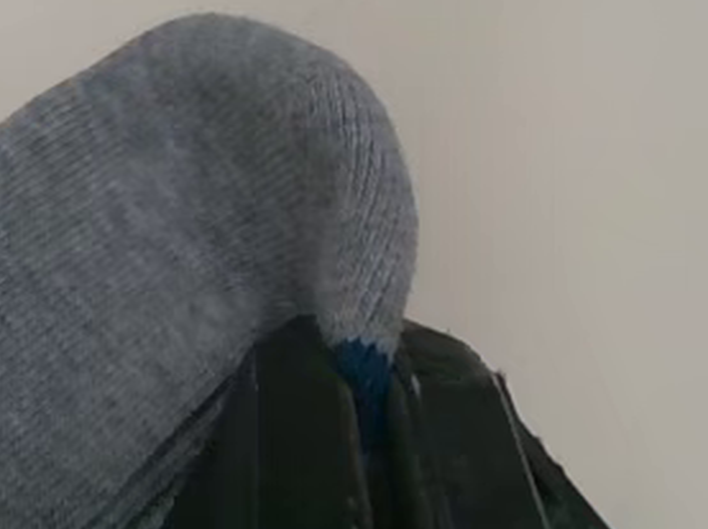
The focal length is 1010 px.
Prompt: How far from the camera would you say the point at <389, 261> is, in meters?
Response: 0.091 m

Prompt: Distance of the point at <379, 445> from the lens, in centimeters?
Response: 7.7 cm

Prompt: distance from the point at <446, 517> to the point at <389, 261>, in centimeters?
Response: 3.0 cm

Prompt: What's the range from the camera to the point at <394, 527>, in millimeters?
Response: 71 mm

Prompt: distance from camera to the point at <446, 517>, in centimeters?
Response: 6.6 cm

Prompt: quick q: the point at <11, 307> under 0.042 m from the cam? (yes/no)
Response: no

